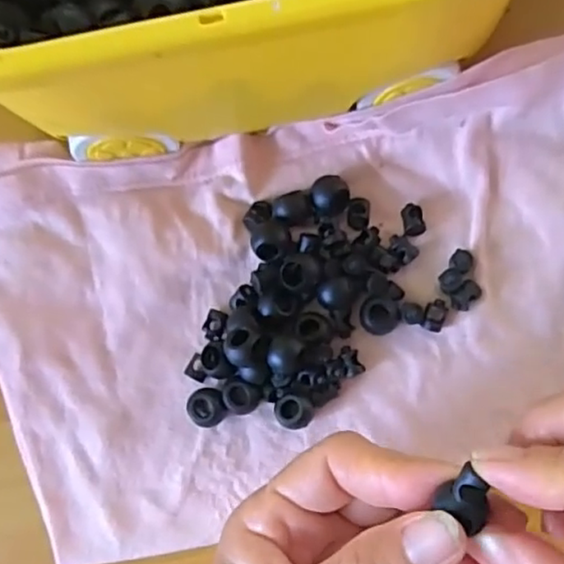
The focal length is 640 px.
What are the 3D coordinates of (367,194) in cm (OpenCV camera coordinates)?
(3.5, -3.5, 26.3)

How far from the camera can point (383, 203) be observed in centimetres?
26.2

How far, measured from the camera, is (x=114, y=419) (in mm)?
262

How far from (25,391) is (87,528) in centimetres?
6.1

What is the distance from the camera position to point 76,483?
10.33 inches

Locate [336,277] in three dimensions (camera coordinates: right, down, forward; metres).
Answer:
(0.022, -0.001, 0.250)

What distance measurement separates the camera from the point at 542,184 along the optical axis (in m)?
0.250

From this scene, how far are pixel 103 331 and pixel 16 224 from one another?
0.184 feet

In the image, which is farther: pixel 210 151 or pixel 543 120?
pixel 210 151

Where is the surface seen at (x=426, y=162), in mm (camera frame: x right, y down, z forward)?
(59, -47, 261)

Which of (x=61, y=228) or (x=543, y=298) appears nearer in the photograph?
(x=543, y=298)

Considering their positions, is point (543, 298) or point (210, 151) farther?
point (210, 151)

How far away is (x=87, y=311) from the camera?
0.886 ft

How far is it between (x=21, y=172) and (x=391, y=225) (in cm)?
14.7

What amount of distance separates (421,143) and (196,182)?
9.3 centimetres

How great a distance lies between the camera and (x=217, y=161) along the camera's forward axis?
0.905 ft

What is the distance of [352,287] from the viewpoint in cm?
24.9

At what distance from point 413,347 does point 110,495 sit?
0.137 m

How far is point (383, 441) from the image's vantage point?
247 mm

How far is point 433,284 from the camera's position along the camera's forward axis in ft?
0.827
